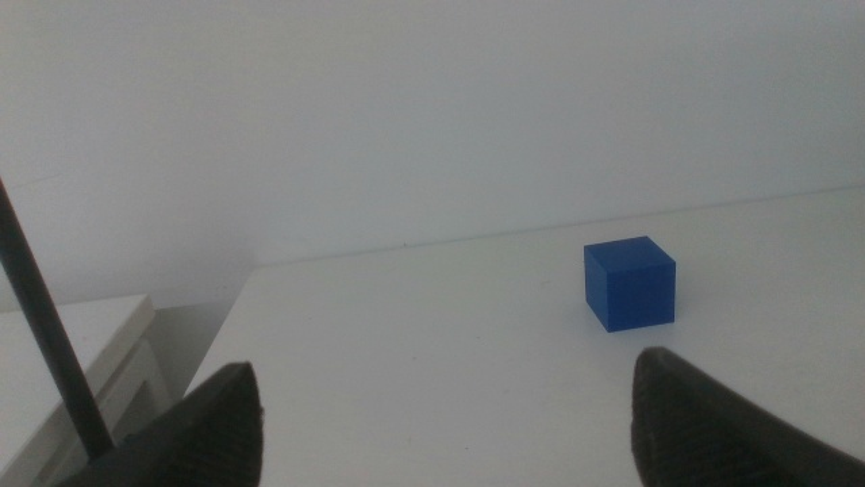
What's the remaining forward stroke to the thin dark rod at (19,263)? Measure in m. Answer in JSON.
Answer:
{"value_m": 0.234}
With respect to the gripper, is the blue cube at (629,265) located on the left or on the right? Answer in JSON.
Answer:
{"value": "right"}
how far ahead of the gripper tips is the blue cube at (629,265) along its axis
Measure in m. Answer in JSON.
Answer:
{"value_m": 0.292}
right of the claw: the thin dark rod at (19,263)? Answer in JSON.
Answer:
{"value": false}
